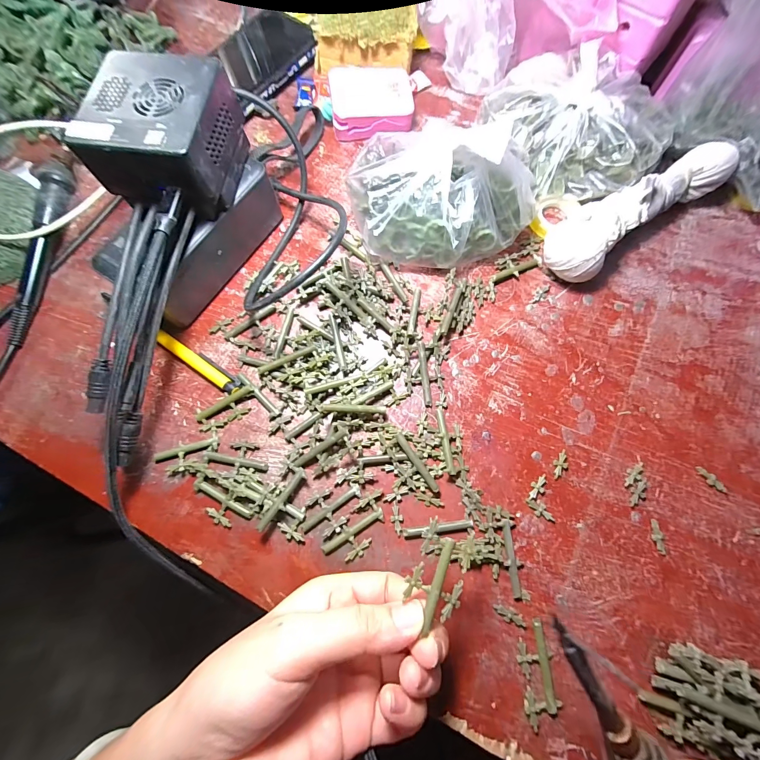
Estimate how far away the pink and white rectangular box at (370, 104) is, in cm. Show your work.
Opposite edges: (331, 104), (414, 104)
True size parallel to the image plane: about 7.5 cm
Size in pixels = 414 - 331 = 83 px
Focal length: about 340 px
Distance from the camera = focal length * true size / size in pixels = 340 * 7.5 / 83 = 30.7 cm
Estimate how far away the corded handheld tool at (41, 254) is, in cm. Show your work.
Opposite edges: (51, 161), (19, 348)
True size parallel to the image plane: about 15.0 cm
Size in pixels = sqrt((51 - 19)^2 + (348 - 161)^2) = 190 px
Distance from the camera = focal length * true size / size in pixels = 340 * 15.0 / 190 = 26.8 cm
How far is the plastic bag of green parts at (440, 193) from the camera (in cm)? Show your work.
Opposite edges: (348, 193), (534, 193)
True size parallel to the image plane: about 13.7 cm
Size in pixels = 534 - 348 = 186 px
Distance from the camera = focal length * true size / size in pixels = 340 * 13.7 / 186 = 25.0 cm
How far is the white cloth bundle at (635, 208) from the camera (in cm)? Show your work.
Opposite edges: (547, 268), (725, 141)
True size parallel to the image plane: about 16.9 cm
Size in pixels = sqrt((725 - 547)^2 + (268 - 141)^2) = 219 px
Distance from the camera = focal length * true size / size in pixels = 340 * 16.9 / 219 = 26.2 cm
